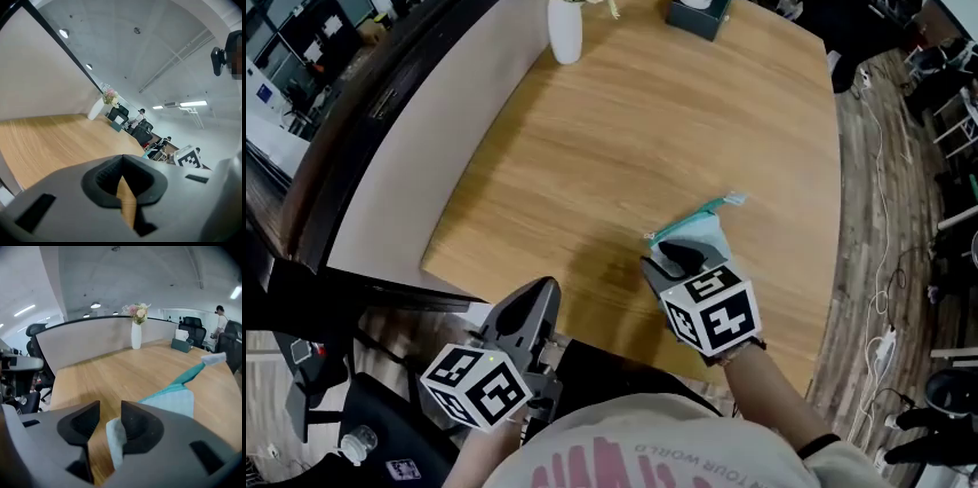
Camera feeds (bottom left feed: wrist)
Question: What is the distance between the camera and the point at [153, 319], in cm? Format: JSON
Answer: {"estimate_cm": 64.1}

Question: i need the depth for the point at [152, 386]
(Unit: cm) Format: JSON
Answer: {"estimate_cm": 22.0}

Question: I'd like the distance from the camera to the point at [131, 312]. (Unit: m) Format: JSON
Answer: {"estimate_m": 0.374}

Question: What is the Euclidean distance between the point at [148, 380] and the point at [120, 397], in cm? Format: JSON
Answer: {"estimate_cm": 11.6}

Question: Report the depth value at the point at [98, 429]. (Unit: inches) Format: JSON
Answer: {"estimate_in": 4.6}

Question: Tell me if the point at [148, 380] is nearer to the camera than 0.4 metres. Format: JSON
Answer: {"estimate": true}

